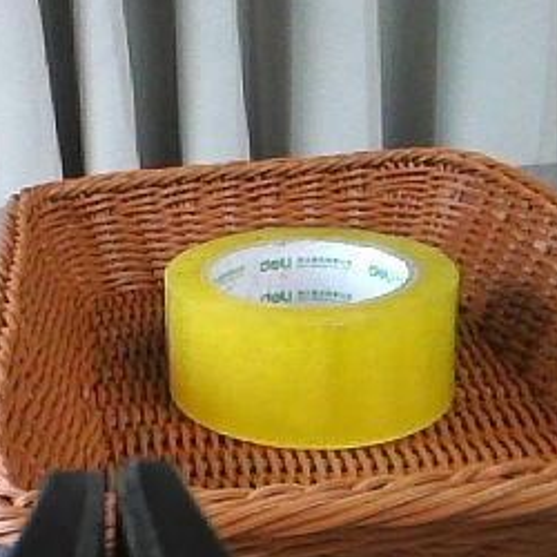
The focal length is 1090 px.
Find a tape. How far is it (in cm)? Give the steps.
Location: (310, 333)
Opposite edges: (168, 337), (453, 337)
Size in the image = 453 - 168 = 285 px
True size ≈ 10.6 cm
Distance = focal length · true size / size in the image = 1090 · 10.6 / 285 = 40.5 cm
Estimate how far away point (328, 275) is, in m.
0.457
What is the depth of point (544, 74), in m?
0.754
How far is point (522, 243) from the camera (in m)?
0.472
